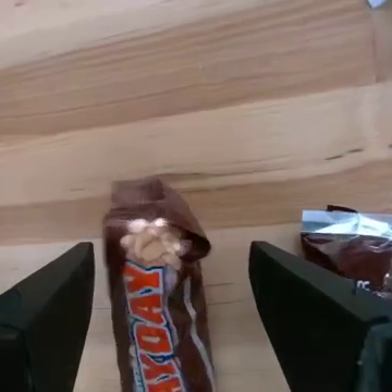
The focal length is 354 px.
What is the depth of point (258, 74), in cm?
12.5
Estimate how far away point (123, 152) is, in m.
0.138
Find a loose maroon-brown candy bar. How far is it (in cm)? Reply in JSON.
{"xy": [157, 294], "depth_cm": 10.0}
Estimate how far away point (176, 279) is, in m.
0.101
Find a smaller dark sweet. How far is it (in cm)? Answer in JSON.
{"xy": [361, 251], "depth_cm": 11.1}
